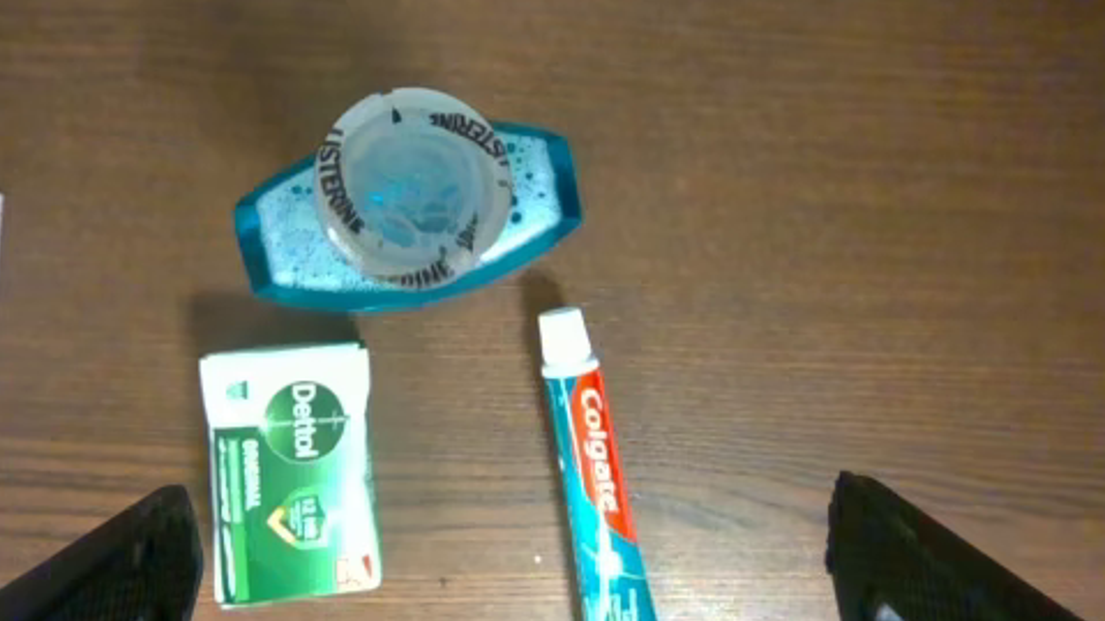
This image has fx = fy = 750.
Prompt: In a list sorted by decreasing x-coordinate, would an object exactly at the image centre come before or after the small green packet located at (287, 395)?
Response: before

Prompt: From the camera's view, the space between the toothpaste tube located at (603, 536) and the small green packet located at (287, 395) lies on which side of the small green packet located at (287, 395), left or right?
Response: right

